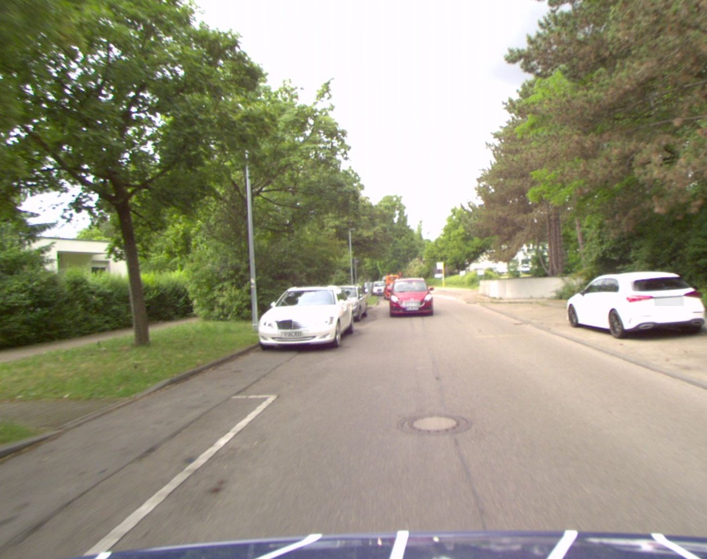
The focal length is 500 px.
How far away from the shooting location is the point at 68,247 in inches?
1033

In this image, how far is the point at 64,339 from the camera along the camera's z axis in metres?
16.4

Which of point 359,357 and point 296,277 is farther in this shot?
point 296,277

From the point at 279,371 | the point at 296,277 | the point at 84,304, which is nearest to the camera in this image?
the point at 279,371

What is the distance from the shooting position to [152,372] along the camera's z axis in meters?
9.25

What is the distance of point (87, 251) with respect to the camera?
1068 inches

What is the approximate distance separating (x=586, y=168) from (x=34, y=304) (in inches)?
636

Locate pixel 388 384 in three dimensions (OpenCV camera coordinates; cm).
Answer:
(62, 169, 799)

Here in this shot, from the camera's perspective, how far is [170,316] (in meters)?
23.5

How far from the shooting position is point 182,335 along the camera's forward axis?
46.8 feet

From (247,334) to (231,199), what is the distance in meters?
6.03

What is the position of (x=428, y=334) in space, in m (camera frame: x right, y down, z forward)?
(2.39, 1.69, 14.99)

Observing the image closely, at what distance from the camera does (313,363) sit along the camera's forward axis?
1040cm

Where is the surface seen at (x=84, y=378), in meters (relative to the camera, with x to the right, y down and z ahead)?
(-4.42, 1.66, 8.84)

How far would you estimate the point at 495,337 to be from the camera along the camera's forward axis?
13.7 m

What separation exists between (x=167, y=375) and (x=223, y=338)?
490cm

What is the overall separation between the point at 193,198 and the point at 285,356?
4.61m

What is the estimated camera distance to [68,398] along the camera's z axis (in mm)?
7855

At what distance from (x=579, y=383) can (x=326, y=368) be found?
4700 millimetres

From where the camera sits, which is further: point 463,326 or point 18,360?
point 463,326

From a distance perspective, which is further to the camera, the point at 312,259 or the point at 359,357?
the point at 312,259

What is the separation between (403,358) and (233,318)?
9.34 m

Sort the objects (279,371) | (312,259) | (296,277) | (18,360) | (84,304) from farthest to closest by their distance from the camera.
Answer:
(312,259)
(296,277)
(84,304)
(18,360)
(279,371)
